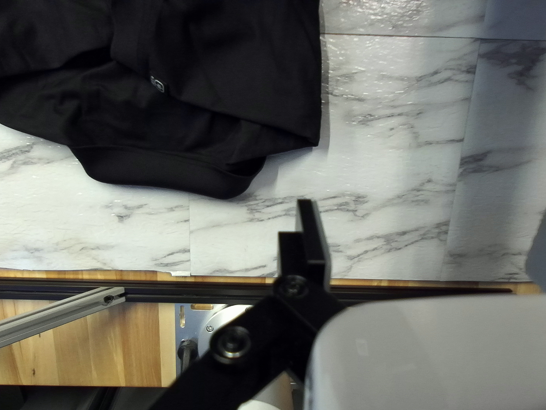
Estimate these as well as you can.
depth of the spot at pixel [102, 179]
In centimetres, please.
about 42.1 cm

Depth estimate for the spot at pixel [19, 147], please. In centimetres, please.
about 42.9 cm

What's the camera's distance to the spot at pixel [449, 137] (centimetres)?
about 45.1 cm

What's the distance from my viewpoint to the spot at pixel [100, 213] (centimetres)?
about 45.4 cm

